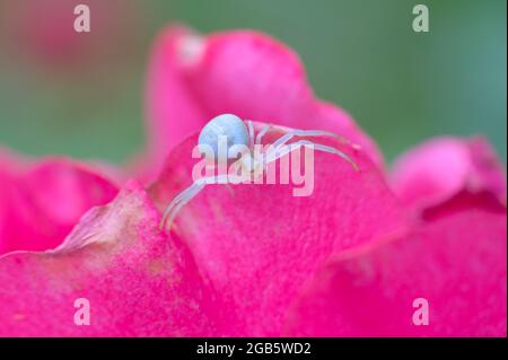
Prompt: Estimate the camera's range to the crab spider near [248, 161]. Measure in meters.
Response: I'd say 0.133 m.

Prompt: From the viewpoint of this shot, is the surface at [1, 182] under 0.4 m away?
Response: Yes.

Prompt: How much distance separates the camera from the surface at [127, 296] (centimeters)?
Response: The camera is 13.1 cm from the surface at [127, 296].

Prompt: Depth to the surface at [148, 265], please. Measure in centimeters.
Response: Around 13.1 cm.

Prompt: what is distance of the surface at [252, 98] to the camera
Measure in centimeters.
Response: It's about 15.5 cm away.

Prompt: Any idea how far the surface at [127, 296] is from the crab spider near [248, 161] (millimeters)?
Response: 16 mm or so.

